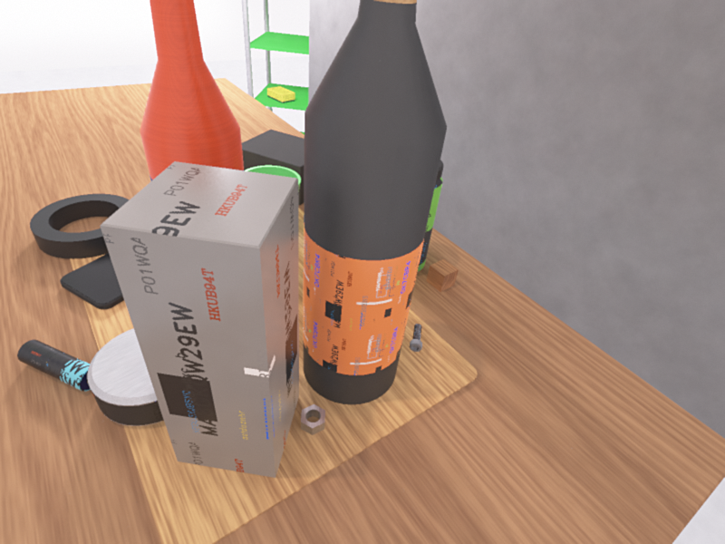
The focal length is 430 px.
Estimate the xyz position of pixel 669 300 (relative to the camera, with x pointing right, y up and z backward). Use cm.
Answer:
(44.5, -4.1, -63.1)

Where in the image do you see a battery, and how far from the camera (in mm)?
(55, 364), 361 mm

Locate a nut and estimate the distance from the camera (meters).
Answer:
[313,412], 0.360 meters

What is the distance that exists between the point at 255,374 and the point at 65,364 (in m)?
0.22

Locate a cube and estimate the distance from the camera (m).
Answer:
(441,275), 0.500 m

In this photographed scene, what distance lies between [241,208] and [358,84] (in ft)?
0.30

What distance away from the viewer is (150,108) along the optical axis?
0.32 metres

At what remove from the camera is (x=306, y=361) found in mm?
376

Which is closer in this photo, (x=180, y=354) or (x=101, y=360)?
(x=180, y=354)

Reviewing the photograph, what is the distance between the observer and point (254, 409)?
27.0 cm

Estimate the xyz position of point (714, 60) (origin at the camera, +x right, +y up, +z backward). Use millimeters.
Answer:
(414, 249, -511)

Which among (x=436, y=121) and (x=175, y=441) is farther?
(x=175, y=441)

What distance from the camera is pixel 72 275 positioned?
46.4cm

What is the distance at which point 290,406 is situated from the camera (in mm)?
340

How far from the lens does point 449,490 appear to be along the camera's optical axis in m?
0.33

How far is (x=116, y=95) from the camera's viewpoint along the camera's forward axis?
37.48 inches

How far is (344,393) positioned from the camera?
366mm

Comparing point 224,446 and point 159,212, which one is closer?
point 159,212

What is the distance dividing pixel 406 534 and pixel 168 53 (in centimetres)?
37.3

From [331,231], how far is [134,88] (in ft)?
3.18
